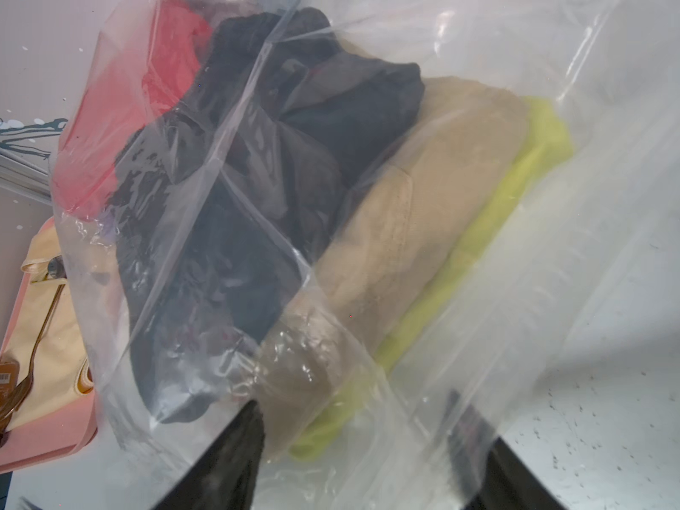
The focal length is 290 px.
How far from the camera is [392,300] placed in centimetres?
16.3

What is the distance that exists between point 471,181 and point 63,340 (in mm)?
548

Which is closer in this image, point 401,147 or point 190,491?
point 190,491

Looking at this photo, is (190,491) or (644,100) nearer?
(190,491)

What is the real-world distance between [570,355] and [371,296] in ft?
0.42

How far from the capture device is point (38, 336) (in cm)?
44.5

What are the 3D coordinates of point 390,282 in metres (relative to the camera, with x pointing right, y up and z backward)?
(0.029, -0.014, -0.161)

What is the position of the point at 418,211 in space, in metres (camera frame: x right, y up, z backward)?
(0.044, 0.023, -0.157)

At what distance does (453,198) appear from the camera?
155mm

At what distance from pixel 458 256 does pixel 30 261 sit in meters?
0.70

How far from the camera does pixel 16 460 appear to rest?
0.38m

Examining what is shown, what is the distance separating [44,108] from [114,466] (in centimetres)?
55.5

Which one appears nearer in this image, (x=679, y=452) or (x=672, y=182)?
(x=679, y=452)

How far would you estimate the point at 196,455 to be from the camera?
0.20m

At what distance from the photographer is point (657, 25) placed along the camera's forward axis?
0.652ft

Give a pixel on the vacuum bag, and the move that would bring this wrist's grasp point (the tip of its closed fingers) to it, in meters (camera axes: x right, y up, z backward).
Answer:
(609,176), offset (0.181, 0.099, -0.090)

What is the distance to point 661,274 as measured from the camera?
161 mm

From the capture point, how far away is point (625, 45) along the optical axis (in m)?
0.20
